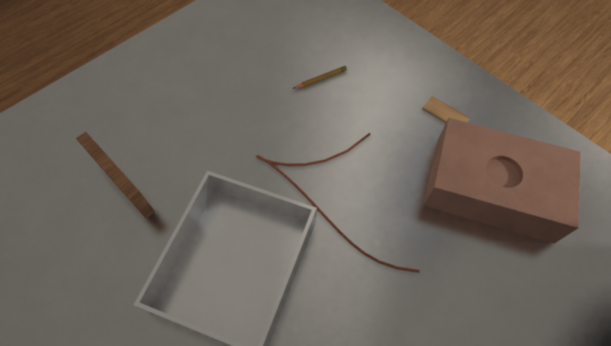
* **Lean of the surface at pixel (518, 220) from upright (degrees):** 0°
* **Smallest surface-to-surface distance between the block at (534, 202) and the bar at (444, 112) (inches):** 1.2 inches
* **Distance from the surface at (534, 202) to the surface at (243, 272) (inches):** 17.1 inches
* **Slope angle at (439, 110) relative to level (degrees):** 0°
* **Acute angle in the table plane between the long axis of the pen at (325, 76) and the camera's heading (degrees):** 63°
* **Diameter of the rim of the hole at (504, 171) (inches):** 2.2 inches
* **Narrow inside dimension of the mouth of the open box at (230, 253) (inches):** 6.5 inches
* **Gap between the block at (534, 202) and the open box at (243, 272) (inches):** 6.9 inches
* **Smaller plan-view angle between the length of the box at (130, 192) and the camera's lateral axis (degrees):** 45°
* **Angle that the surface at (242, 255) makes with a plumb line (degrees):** 90°
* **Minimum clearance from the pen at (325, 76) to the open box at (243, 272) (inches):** 9.2 inches
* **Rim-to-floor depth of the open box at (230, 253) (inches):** 2.1 inches
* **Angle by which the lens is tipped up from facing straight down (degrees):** 28°
